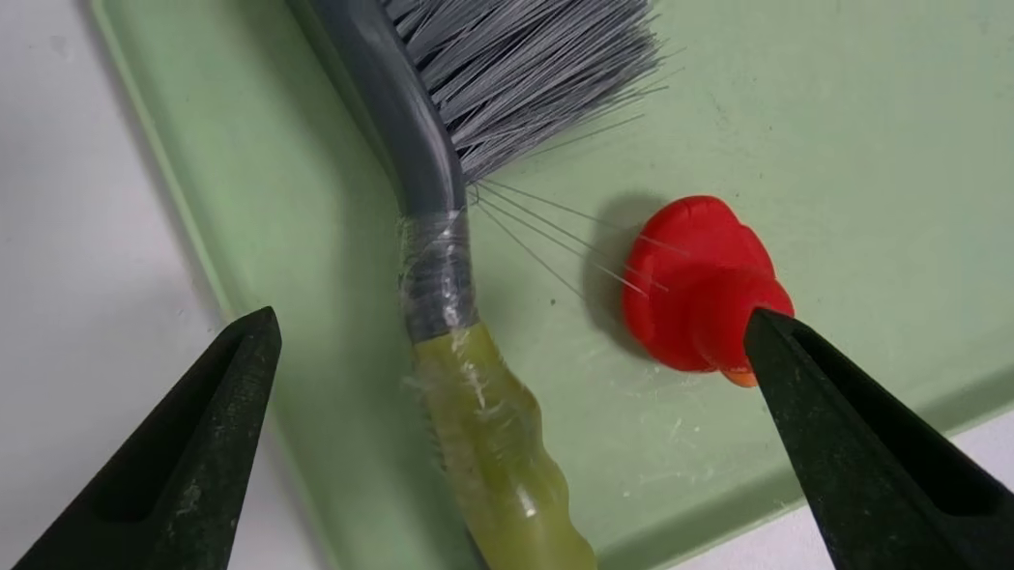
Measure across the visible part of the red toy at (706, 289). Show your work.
Physical size ≈ 4.5 cm
Opposite edges: (665, 364), (744, 224)
Size in pixels = √((744 - 665)² + (364 - 224)²) = 161 px
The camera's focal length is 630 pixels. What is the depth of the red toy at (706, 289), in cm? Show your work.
Depth = focal length × physical size / size in pixels = 630 × 4.5 / 161 = 17.6 cm
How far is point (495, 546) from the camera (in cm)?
15.2
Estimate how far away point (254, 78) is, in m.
0.173
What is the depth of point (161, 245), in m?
0.174
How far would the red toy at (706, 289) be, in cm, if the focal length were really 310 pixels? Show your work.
Depth = focal length × physical size / size in pixels = 310 × 4.5 / 161 = 8.7 cm
